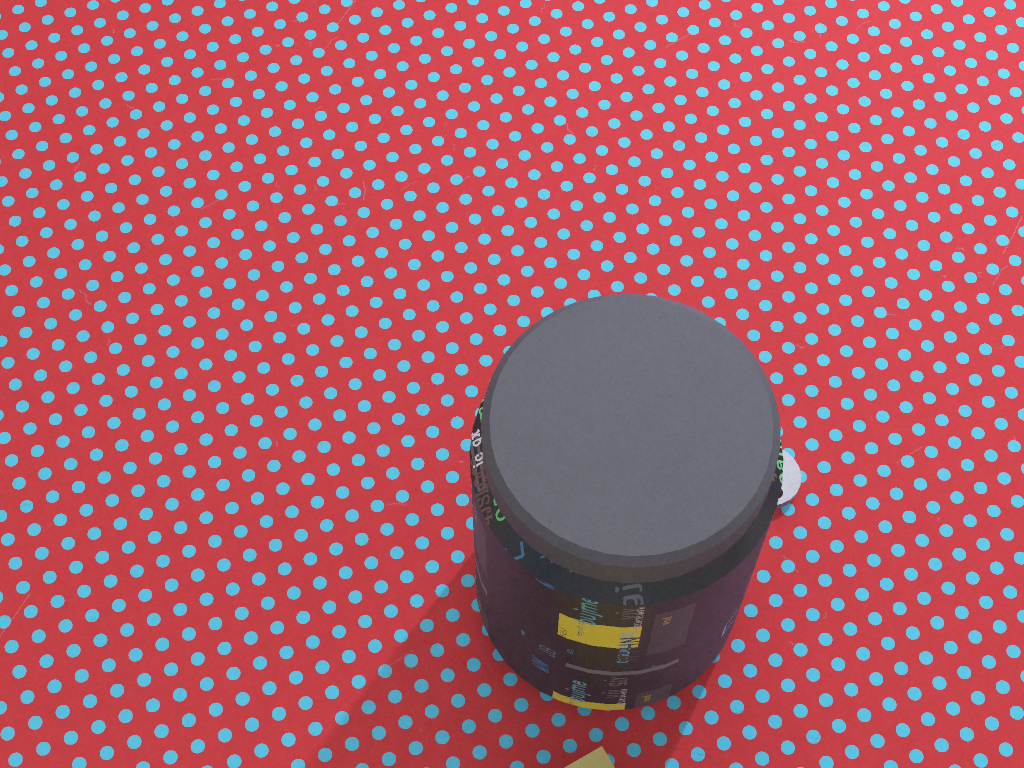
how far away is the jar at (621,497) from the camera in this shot Roughly 0.419 m.
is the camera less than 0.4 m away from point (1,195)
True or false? False.
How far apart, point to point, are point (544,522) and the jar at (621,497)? Roughly 0.019 m.
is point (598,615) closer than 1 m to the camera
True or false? True.
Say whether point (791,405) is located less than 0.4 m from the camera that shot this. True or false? False.
